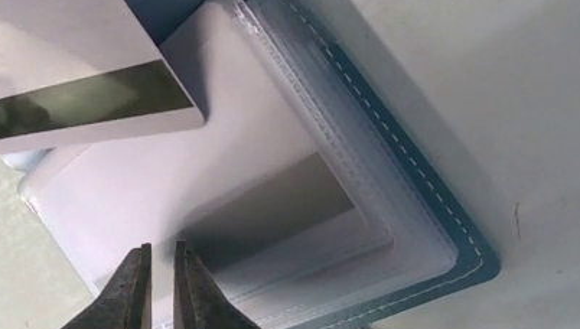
Question: What's the range from the camera to the surface at (x=520, y=244)? A rough figure will do.
Answer: around 13 centimetres

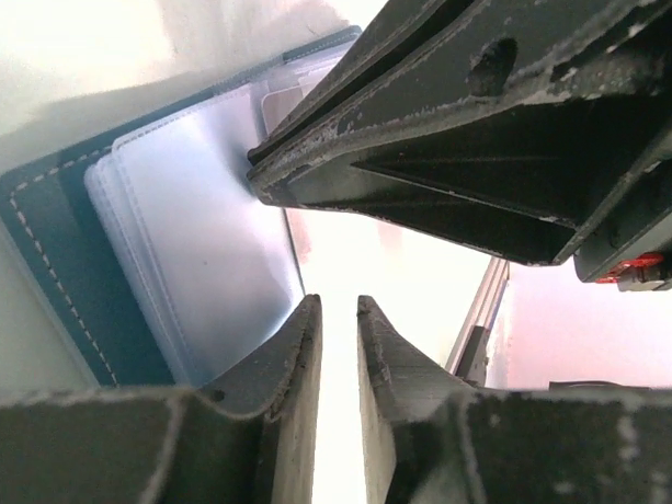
Question: What's the range from the camera to the surface at (x=345, y=423)? A rough figure will do.
Answer: around 21 centimetres

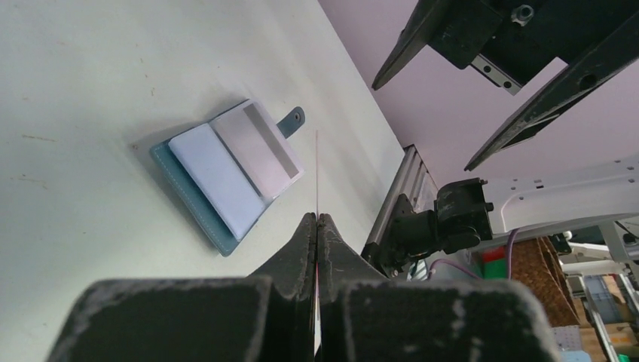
Question: What's the range from the camera to the surface at (x=466, y=54)? A rough figure will do.
Answer: around 26 centimetres

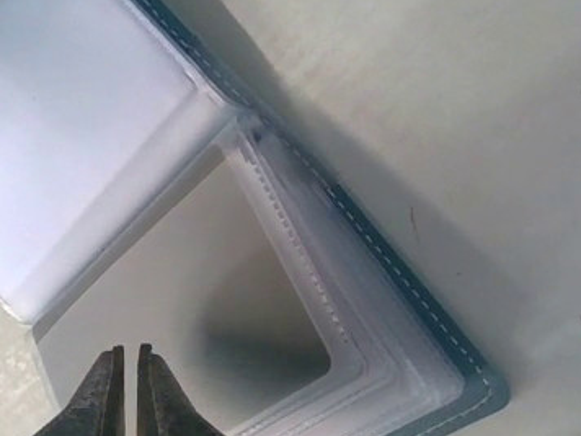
Question: What's the range from the camera to the surface at (x=451, y=361)? A rough figure will do.
Answer: around 15 centimetres

